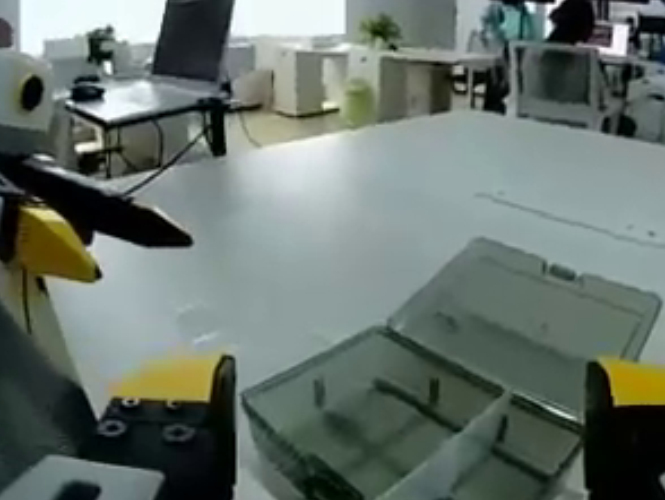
How far into the scene is pixel 568,91, counting from the camera?
188.0 cm.
How far into the scene is pixel 184,333, counting from the camera?
39.7 cm.
How far into the scene is pixel 530,240, counting from the camera?
54.6 cm.
